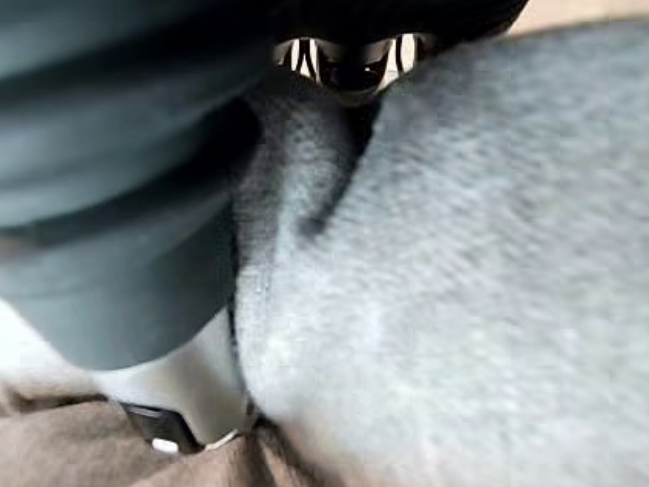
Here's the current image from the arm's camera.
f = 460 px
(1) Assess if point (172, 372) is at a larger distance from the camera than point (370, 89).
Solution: no
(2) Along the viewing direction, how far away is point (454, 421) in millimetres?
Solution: approx. 71 mm
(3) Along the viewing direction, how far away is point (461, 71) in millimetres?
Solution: approx. 65 mm
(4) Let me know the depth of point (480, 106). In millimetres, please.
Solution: approx. 64 mm
